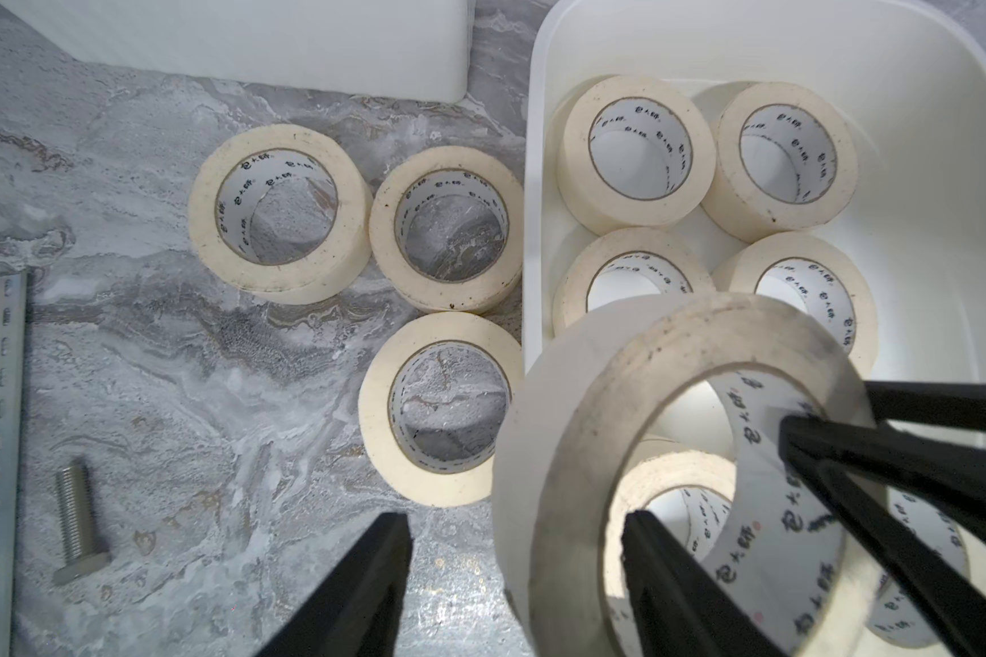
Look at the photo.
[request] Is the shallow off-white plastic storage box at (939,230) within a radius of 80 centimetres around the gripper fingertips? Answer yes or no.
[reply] Yes
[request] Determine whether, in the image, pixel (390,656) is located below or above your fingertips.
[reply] Below
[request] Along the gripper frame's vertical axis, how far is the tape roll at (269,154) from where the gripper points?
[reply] Up 6.4 centimetres
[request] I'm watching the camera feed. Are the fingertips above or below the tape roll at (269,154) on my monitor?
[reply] Below
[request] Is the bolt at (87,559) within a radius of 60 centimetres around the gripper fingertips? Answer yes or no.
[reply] Yes
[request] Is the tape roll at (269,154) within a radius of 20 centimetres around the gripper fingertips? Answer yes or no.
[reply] No
